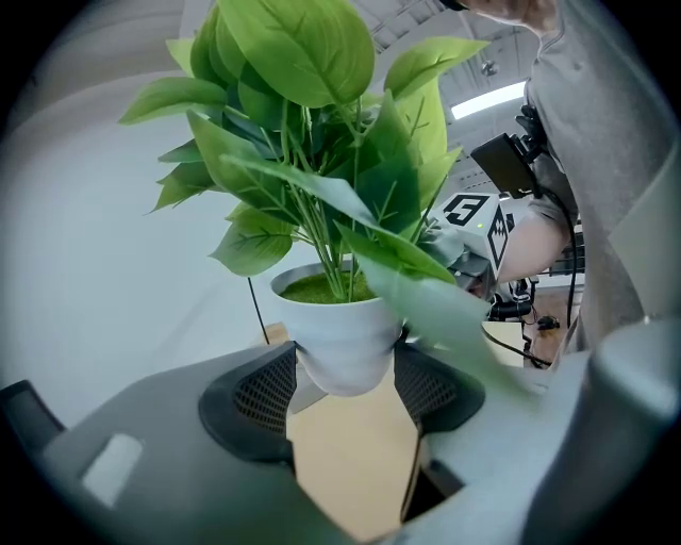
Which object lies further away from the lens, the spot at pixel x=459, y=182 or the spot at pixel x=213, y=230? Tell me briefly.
The spot at pixel x=459, y=182 lies farther out.

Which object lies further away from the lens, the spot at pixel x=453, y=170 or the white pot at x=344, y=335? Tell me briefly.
The spot at pixel x=453, y=170 lies farther out.

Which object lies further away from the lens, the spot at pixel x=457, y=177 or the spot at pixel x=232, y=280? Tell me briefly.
The spot at pixel x=457, y=177 lies farther out.

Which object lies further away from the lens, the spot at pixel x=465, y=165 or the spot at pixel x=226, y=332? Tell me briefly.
The spot at pixel x=465, y=165 lies farther out.

